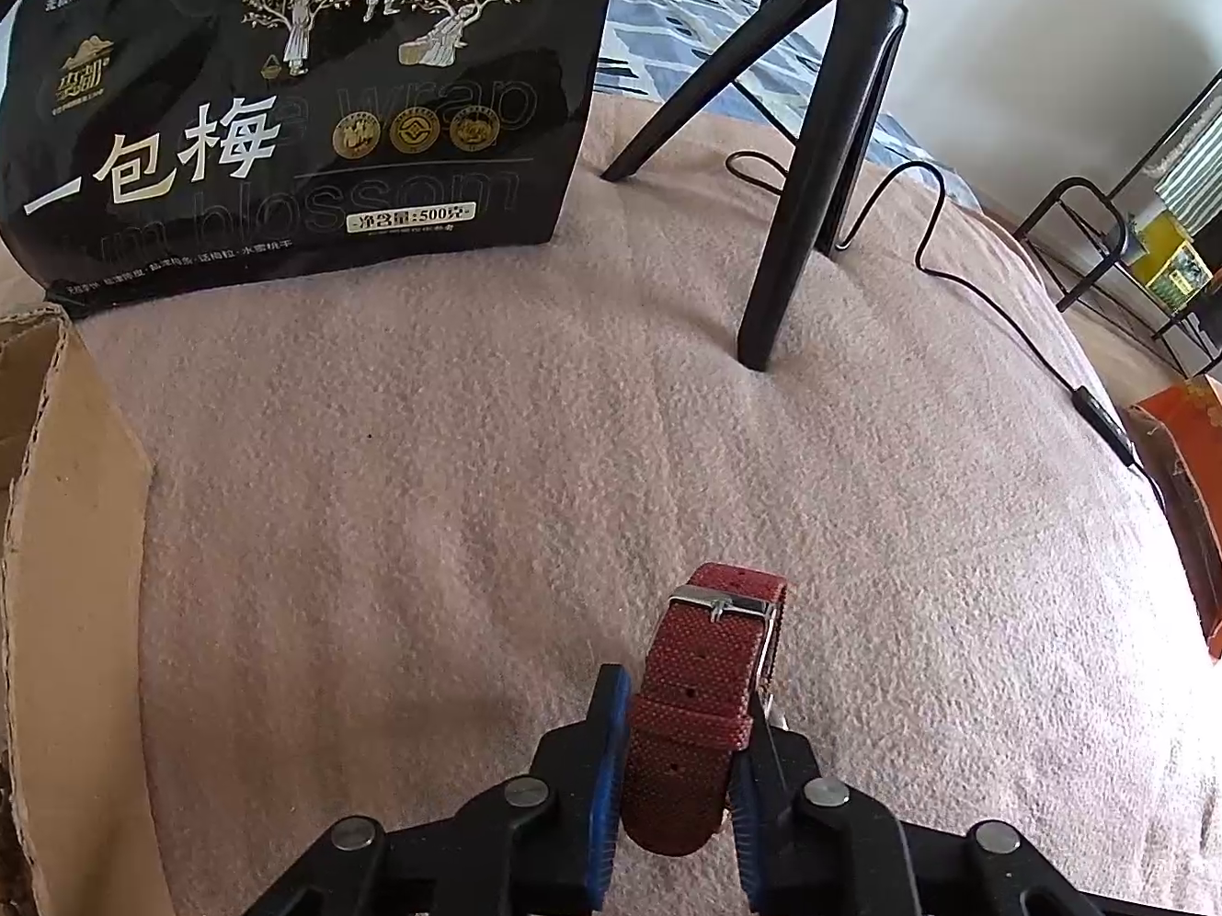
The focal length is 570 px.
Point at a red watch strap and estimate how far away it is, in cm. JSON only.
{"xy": [711, 656], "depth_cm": 9.8}
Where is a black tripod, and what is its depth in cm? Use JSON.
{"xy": [823, 203], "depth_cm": 17.5}
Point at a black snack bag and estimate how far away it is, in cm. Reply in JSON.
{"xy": [333, 136], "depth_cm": 12.3}
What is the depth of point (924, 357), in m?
0.256
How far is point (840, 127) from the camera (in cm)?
15.2
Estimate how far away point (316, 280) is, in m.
0.158
